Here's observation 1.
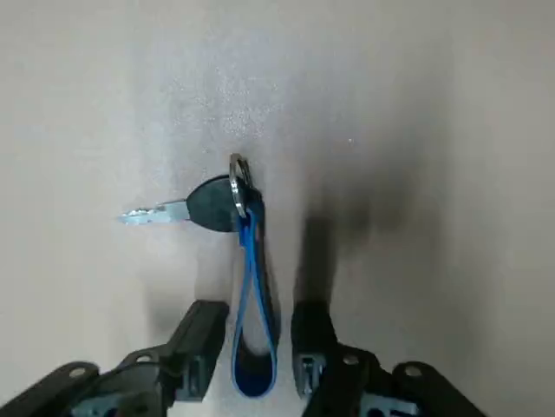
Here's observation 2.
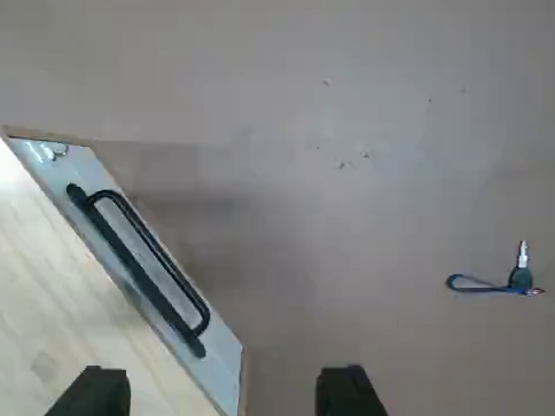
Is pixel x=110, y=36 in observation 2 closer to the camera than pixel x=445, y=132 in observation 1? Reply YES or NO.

NO

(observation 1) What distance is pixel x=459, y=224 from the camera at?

About 16.3 cm

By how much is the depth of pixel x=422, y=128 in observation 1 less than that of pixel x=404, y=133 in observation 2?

41.2 cm

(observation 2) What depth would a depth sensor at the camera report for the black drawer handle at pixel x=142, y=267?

About 41.8 cm

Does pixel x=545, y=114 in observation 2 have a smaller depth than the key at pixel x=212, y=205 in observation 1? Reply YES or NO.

NO

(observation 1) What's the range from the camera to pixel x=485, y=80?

About 15.3 cm

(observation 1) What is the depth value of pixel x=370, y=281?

About 16.7 cm

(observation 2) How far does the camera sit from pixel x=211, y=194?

About 56.7 cm

